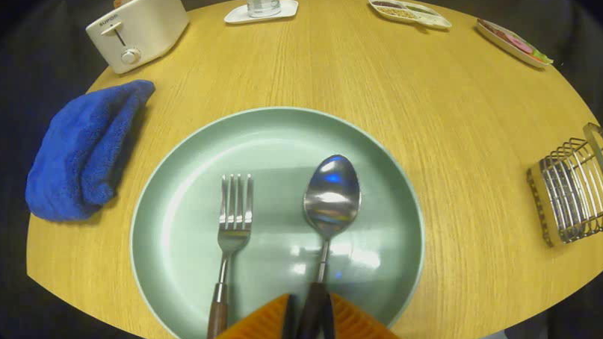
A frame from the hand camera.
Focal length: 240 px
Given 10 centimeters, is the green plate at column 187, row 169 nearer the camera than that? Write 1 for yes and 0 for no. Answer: 0
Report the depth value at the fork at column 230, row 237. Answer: Roughly 15.1 centimeters from the viewpoint.
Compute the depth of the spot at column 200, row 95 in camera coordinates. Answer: Estimated at 24.1 centimeters.
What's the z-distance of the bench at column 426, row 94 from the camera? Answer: Its depth is about 23.3 centimeters.
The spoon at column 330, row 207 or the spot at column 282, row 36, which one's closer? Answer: Going with the spoon at column 330, row 207.
